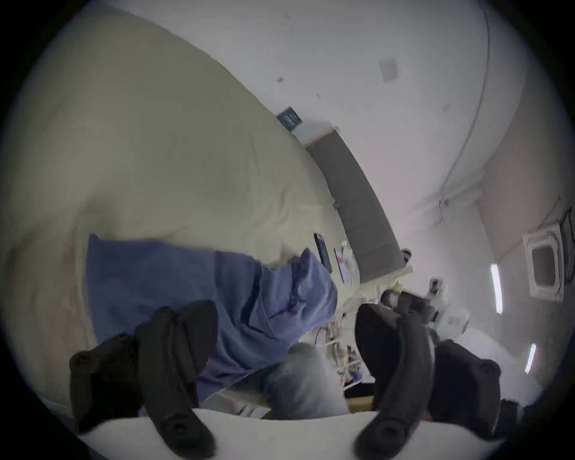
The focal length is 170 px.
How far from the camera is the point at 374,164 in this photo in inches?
73.38

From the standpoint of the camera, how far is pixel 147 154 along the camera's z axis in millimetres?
154

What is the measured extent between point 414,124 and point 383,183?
108.3 cm

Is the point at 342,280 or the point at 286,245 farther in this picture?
the point at 342,280

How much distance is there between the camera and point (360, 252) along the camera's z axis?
3.047ft

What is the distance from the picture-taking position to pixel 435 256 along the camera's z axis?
113.03 inches

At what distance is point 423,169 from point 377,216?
85.66 inches

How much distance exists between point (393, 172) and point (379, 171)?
0.28 m

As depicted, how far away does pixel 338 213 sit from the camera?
1.05 meters

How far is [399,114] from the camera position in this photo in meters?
1.16

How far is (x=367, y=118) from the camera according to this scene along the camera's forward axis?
1.20 metres

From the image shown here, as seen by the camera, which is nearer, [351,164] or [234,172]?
[234,172]

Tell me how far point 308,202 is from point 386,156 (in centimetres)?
176.1

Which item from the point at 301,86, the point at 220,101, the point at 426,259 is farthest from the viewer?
the point at 426,259

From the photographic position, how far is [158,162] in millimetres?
168

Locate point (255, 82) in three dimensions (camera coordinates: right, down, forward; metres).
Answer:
(-0.199, -0.905, 0.764)

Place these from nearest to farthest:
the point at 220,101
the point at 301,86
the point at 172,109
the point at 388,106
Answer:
the point at 172,109 < the point at 220,101 < the point at 301,86 < the point at 388,106

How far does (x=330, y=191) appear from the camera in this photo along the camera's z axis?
1.11 metres

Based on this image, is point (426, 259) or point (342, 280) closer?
point (342, 280)

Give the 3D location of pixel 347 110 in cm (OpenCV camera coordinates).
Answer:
(48.6, -97.8, 110.5)

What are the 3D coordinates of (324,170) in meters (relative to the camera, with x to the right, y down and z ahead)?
(0.265, -0.433, 1.163)

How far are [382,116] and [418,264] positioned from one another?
10.785 feet

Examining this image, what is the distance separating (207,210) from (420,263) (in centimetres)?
422.3
